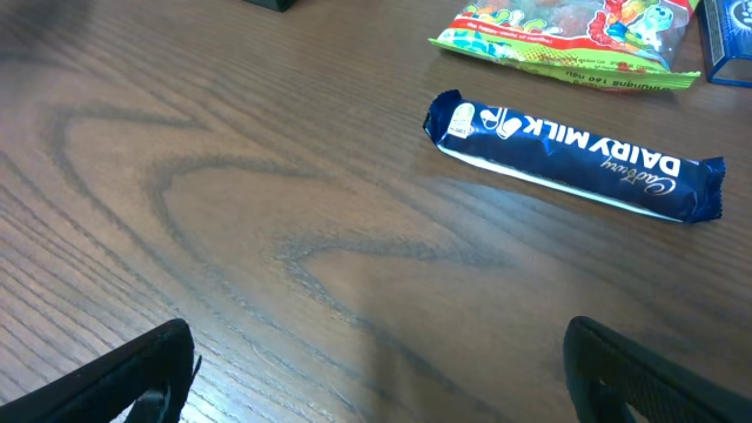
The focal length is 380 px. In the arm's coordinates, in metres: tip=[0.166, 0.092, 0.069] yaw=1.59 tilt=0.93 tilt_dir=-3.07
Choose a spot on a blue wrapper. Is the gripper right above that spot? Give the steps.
Blue wrapper: pixel (536, 150)
Going straight down, the gripper lands at: (384, 379)
Offset right in the image ≈ 0.077 m
Offset up in the image ≈ 0.102 m
Image right, in the arm's axes = (cos(yaw), sin(yaw)) = (cos(1.59), sin(1.59)) = (-0.019, 1.000)
Image up, in the arm's axes = (-sin(yaw), cos(yaw)) = (-1.000, -0.019)
Move = offset right × image right + offset up × image up = 0.077 × (-0.019, 1.000) + 0.102 × (-1.000, -0.019) = (-0.103, 0.075) m
Goal = tip + move = (0.166, 0.092) + (-0.103, 0.075) = (0.063, 0.167) m
Length of the move = √((-0.103)² + 0.075²) = 0.127 m
Lined up (within 0.02 m)? 0.127 ≥ 0.02, so no
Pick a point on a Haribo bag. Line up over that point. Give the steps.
Haribo bag: pixel (596, 42)
Going straight down, the gripper lands at: (384, 379)
Offset right in the image ≈ 0.124 m
Offset up in the image ≈ 0.177 m
Image right, in the arm's axes = (cos(yaw), sin(yaw)) = (cos(1.59), sin(1.59)) = (-0.019, 1.000)
Image up, in the arm's axes = (-sin(yaw), cos(yaw)) = (-1.000, -0.019)
Move = offset right × image right + offset up × image up = 0.124 × (-0.019, 1.000) + 0.177 × (-1.000, -0.019) = (-0.179, 0.121) m
Goal = tip + move = (0.166, 0.092) + (-0.179, 0.121) = (-0.013, 0.213) m
Length of the move = √((-0.179)² + 0.121²) = 0.216 m
Lined up before moving (within 0.02 m)? 0.216 ≥ 0.02, so no
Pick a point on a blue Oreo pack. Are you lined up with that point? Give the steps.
Blue Oreo pack: pixel (724, 52)
Going straight down, the gripper lands at: (384, 379)
Offset right in the image ≈ 0.199 m
Offset up in the image ≈ 0.173 m
Image right, in the arm's axes = (cos(yaw), sin(yaw)) = (cos(1.59), sin(1.59)) = (-0.019, 1.000)
Image up, in the arm's axes = (-sin(yaw), cos(yaw)) = (-1.000, -0.019)
Move = offset right × image right + offset up × image up = 0.199 × (-0.019, 1.000) + 0.173 × (-1.000, -0.019) = (-0.177, 0.196) m
Goal = tip + move = (0.166, 0.092) + (-0.177, 0.196) = (-0.011, 0.288) m
Length of the move = √((-0.177)² + 0.196²) = 0.264 m
Lined up (within 0.02 m)? 0.264 ≥ 0.02, so no
